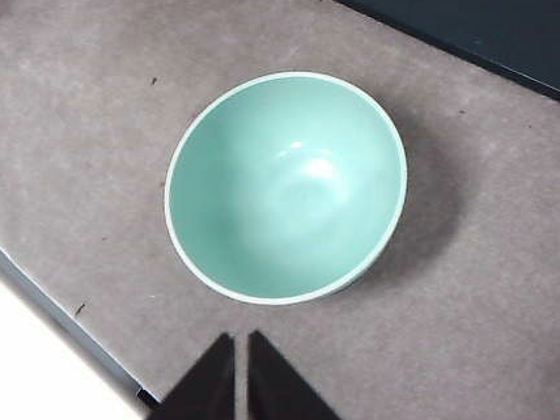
camera distance: the spot at (49,153) less than the spot at (323,217)?
(1) No (2) Yes
Answer: (1)
Figure out whether the spot at (391,411) or the spot at (419,12) is nearer the camera.
(1) the spot at (391,411) (2) the spot at (419,12)
Answer: (1)
What distance is there between the spot at (496,144) and the spot at (323,217)?
(1) 184 mm (2) 98 mm (3) 346 mm (4) 651 mm
Answer: (2)
